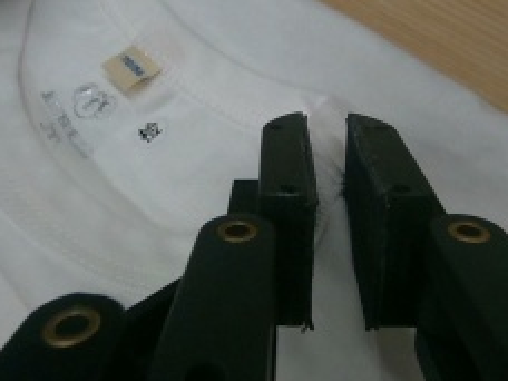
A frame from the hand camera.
> Sliding the white cloth near (83,206) straight sideways out of the frame, which way is the longer trip, left or right?
right
> Which side should I shove the white cloth near (83,206) from, left or right, so it slides out of the frame across the closer side edge?
right
